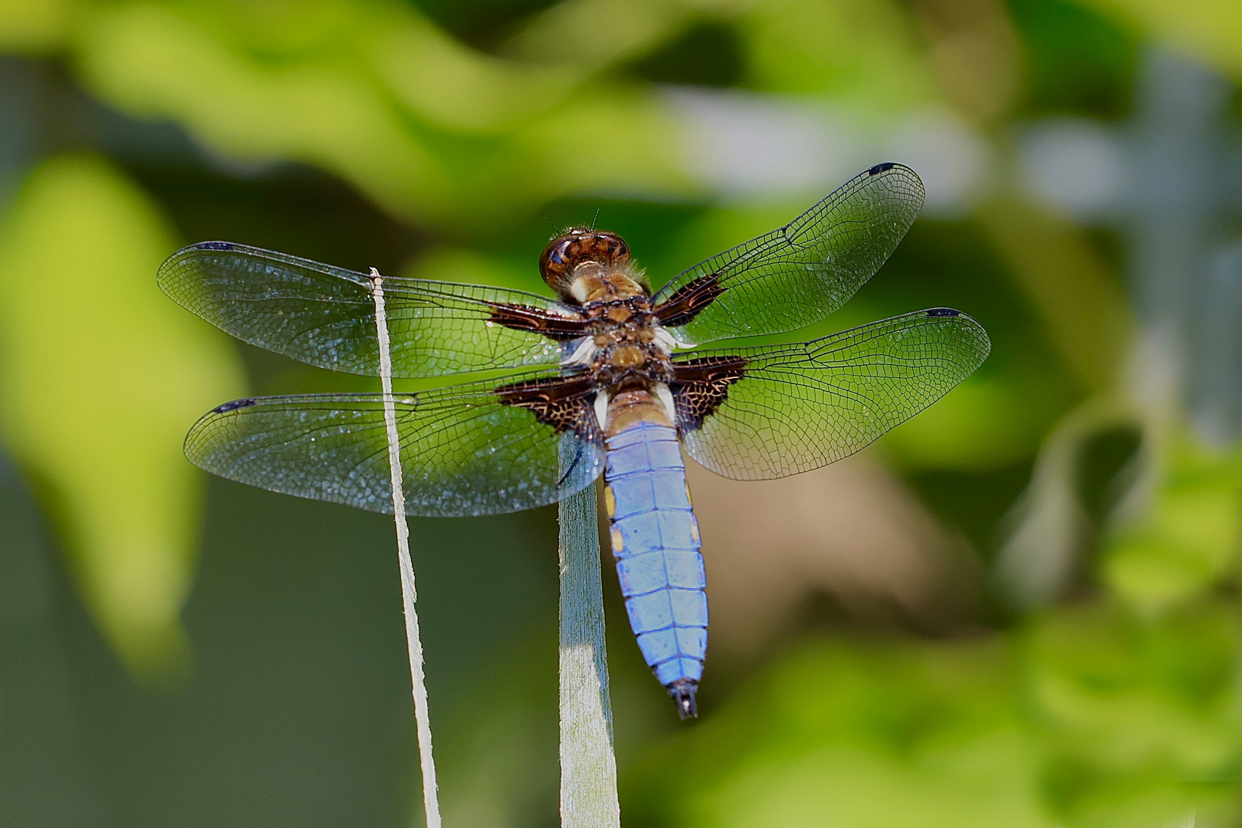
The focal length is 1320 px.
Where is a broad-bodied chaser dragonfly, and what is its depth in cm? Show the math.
Location: (588, 387)
Edges: (190, 431), (985, 356)
Size in pixels = √((985 - 190)² + (431 - 356)²) = 799 px
Physical size ≈ 7.0 cm
Depth = focal length · physical size / size in pixels = 1320 · 7.0 / 799 = 11.6 cm
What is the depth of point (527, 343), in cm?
12.0
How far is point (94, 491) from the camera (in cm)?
13.7
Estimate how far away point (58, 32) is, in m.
0.14
